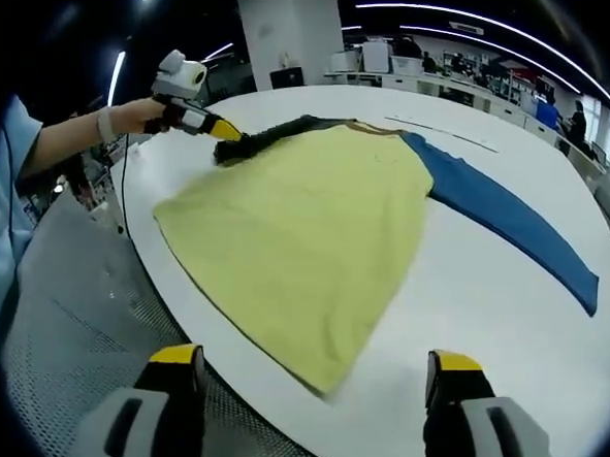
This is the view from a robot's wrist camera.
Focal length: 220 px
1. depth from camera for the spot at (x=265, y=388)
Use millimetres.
Roughly 120 mm.
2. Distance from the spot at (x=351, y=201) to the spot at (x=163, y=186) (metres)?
Roughly 0.401 m.
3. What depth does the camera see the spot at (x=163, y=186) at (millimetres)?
Roughly 398 mm.
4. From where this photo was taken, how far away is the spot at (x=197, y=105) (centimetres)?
Roughly 28.6 cm.
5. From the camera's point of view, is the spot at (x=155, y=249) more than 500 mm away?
No.
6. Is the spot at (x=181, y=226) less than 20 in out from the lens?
Yes.
